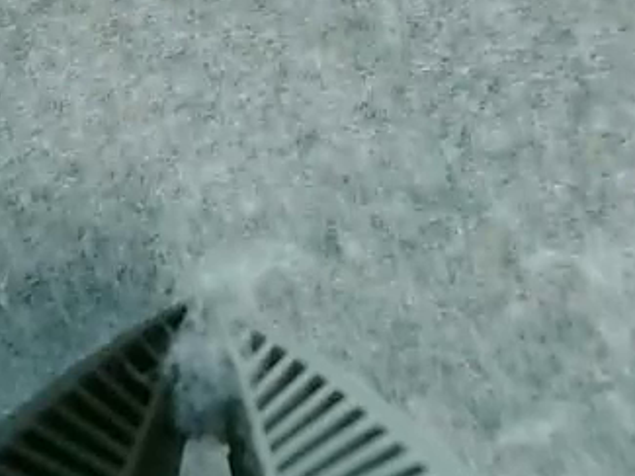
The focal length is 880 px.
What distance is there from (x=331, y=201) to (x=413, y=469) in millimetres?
83

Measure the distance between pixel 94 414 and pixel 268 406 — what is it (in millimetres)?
21

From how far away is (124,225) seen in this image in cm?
17.4

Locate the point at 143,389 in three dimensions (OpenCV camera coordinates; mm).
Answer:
(-22, 20, 114)

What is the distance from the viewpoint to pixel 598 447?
0.16 metres

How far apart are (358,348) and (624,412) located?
0.150 ft

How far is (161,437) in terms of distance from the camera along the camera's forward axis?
113 millimetres

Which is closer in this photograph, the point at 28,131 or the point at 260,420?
the point at 260,420

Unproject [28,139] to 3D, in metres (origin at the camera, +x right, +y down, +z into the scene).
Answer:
(-0.061, -0.021, 0.182)

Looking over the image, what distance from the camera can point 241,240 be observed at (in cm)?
17.2

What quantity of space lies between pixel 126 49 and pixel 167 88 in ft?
0.05

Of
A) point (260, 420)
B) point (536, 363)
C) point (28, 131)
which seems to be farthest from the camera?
point (28, 131)

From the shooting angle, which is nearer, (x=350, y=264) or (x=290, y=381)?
(x=290, y=381)

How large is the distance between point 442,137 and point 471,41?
0.073ft

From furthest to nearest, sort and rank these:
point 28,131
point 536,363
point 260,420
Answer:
point 28,131 → point 536,363 → point 260,420

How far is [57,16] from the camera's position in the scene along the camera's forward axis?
0.626 ft

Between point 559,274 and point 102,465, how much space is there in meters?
0.10

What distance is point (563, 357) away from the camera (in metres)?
0.16

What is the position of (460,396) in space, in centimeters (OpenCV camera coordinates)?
(2.5, 2.8, 16.1)

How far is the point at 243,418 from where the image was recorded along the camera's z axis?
0.351 ft

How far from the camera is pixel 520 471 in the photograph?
0.16 metres

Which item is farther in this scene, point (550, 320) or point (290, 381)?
point (550, 320)

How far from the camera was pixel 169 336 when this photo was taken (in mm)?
124
